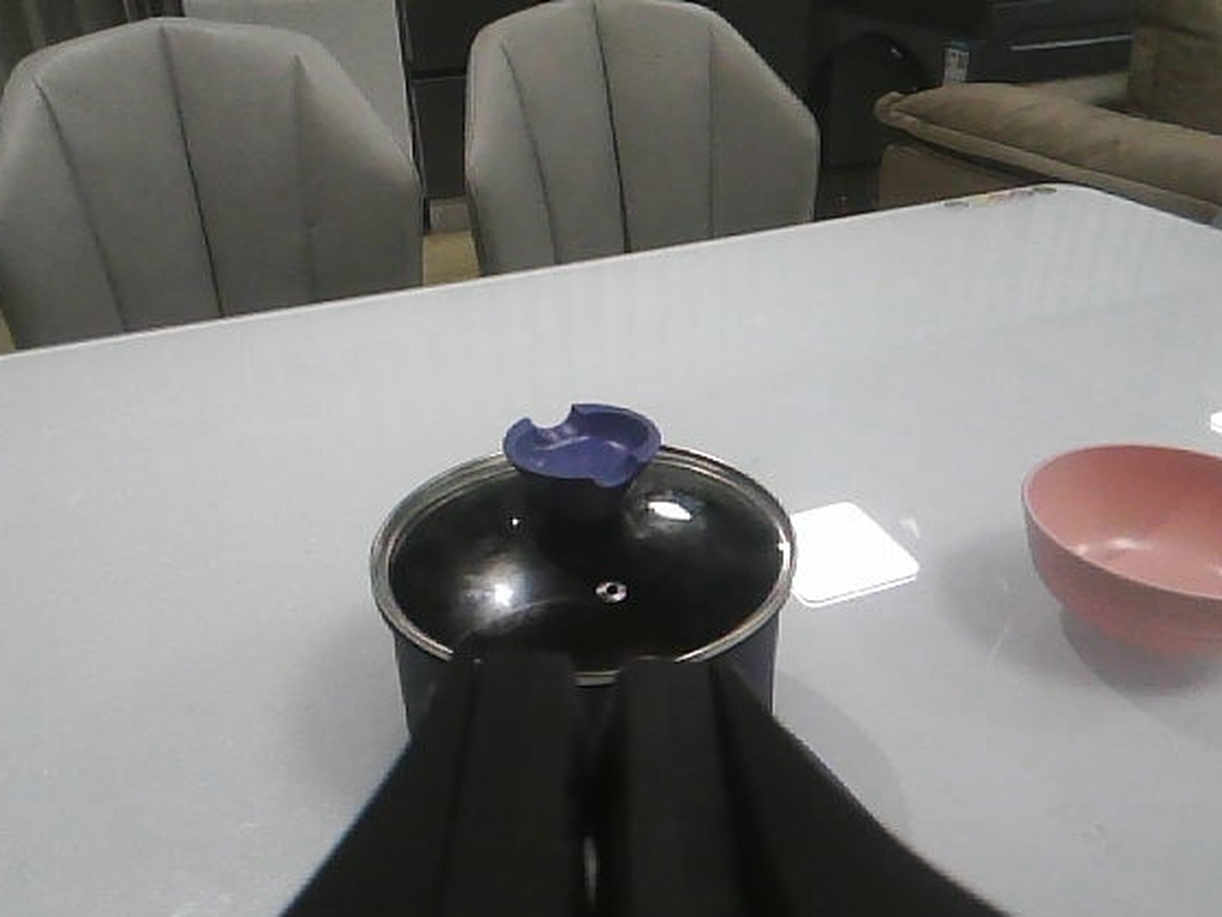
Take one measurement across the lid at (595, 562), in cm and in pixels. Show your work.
True size ≈ 16.7 cm
Endpoints: (373, 592), (791, 536)
Apparent size = √((791 - 373)² + (592 - 536)²) = 422 px
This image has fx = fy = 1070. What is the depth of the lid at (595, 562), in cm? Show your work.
Distance from the camera = focal length · true size / apparent size = 1070 · 16.7 / 422 = 42.3 cm
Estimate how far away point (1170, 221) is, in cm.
103.7
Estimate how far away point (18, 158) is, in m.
1.144
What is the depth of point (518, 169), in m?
1.308
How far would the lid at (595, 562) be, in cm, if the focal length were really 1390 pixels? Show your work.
Distance from the camera = focal length · true size / apparent size = 1390 · 16.7 / 422 = 55.0 cm
